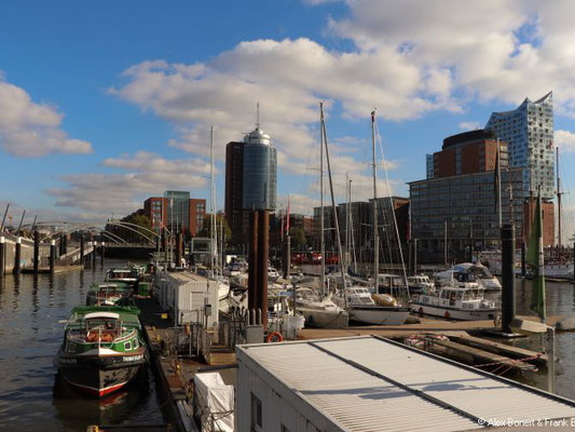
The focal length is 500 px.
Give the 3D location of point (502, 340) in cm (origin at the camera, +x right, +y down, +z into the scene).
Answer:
(1388, 807, 3251)

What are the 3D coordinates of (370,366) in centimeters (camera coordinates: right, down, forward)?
(191, 348, 1155)

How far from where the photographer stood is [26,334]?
37.0 m

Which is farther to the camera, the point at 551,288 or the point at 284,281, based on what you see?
the point at 551,288

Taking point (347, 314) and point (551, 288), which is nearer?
point (347, 314)

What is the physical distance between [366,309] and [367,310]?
13cm

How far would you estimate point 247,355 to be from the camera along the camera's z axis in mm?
11838

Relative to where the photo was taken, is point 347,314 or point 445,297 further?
point 445,297

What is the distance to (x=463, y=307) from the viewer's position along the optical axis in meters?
43.6

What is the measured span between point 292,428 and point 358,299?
118 ft

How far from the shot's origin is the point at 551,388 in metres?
15.3

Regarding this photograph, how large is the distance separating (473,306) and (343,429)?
129ft

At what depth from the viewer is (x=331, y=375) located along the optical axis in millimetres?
10732

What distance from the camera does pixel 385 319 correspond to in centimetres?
3786

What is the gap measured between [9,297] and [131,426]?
4954 centimetres

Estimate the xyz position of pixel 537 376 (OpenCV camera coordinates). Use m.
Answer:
(12.76, 8.18, 25.65)

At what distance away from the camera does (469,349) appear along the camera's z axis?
2778 centimetres

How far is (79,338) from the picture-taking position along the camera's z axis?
22336mm

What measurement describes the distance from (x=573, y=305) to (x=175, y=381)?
2221 inches

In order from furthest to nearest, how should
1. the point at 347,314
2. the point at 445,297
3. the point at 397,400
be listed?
the point at 445,297
the point at 347,314
the point at 397,400

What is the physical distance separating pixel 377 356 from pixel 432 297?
120 ft

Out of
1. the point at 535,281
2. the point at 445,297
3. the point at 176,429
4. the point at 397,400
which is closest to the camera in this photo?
the point at 397,400

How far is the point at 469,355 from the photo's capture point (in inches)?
1061
